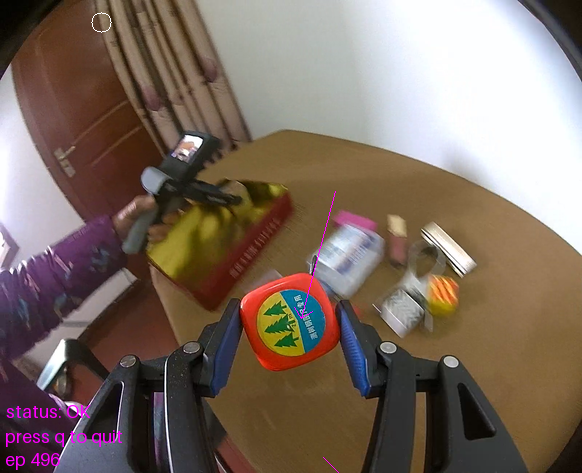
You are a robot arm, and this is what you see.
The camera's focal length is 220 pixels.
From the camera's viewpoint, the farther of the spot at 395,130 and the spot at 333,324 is the spot at 395,130.
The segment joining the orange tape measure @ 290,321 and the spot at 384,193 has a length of 13.5 in.
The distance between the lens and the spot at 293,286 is 3.8 in.
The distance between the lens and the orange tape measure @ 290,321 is 3.7 in.
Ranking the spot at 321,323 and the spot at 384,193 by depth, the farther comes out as the spot at 384,193.
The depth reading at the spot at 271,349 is 3.7 in.
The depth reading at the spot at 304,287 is 3.8 in.
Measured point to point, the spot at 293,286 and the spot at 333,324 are 1.0 in apart.
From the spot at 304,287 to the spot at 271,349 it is 1.3 in.
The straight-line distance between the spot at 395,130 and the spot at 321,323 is 21.5 in.
